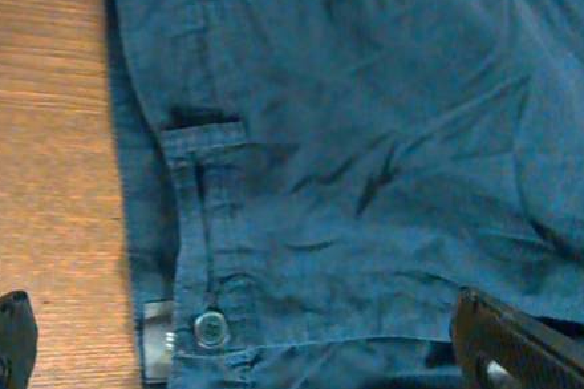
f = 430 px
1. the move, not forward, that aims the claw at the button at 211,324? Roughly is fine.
Left: 18 mm / down: 99 mm
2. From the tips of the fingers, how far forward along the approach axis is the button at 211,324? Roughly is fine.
89 mm
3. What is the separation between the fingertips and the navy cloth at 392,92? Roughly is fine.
190 mm
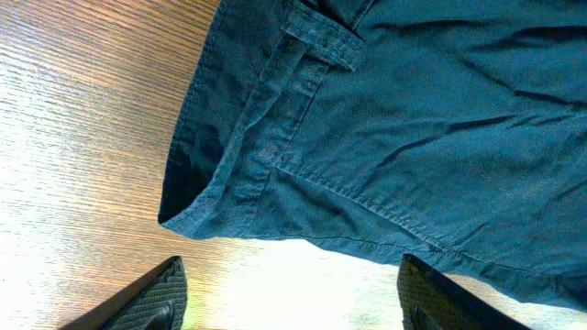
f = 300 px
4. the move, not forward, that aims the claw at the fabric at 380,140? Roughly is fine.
Right: 45 mm / up: 16 mm
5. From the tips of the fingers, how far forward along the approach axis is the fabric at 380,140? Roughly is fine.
74 mm
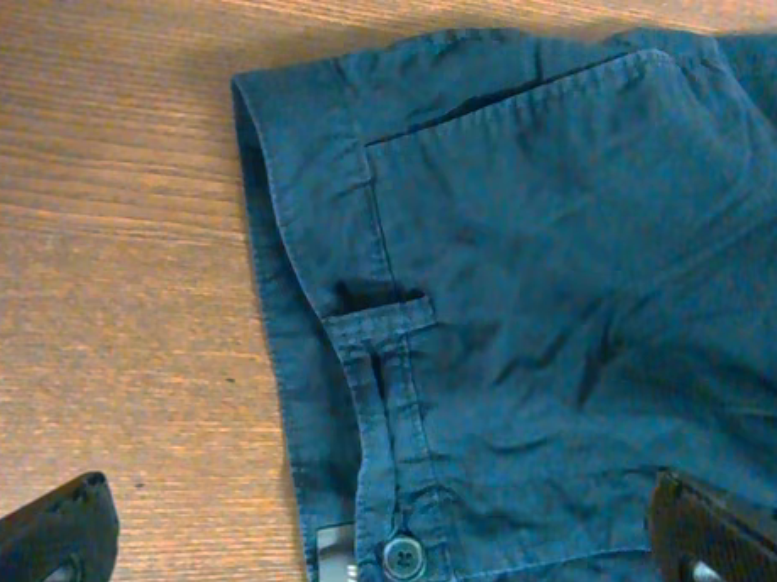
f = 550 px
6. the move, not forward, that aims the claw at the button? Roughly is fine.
Right: 8 mm / down: 116 mm
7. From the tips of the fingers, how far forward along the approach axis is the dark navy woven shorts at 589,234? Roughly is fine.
166 mm
